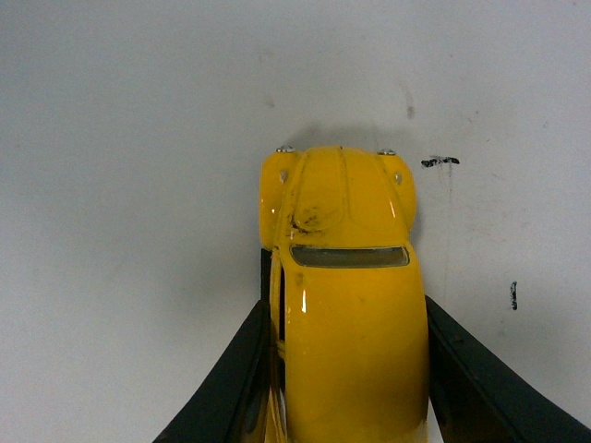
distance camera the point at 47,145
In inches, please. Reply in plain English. The point at 47,145 has a depth from the camera of 4.7 inches.
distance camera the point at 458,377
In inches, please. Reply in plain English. The point at 458,377 has a depth from the camera of 2.9 inches.
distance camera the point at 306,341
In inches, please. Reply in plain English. The point at 306,341 has a depth from the camera of 3.1 inches.
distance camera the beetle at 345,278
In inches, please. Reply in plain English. The beetle at 345,278 has a depth from the camera of 3.3 inches.
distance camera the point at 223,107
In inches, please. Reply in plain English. The point at 223,107 has a depth from the camera of 4.9 inches.
